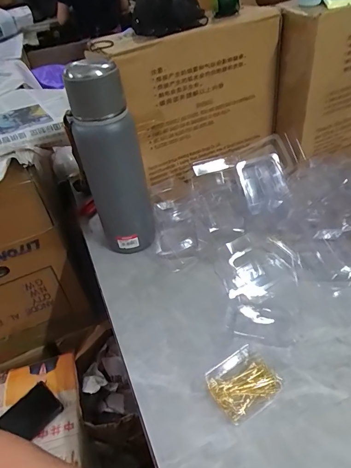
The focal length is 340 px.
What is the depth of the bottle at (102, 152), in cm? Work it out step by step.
Edges: (84, 58), (139, 251)
Physical size ≈ 28.6 cm
Size in the image = √((139 − 84)² + (251 − 58)²) = 201 px
Distance = focal length × physical size / size in the image = 340 × 28.6 / 201 = 48.4 cm
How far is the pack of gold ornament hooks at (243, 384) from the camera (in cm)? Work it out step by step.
Edges: (217, 405), (269, 367)
Physical size ≈ 7.0 cm
Size in the image = √((269 − 217)² + (405 − 367)²) = 64 px
Distance = focal length × physical size / size in the image = 340 × 7.0 / 64 = 37.2 cm
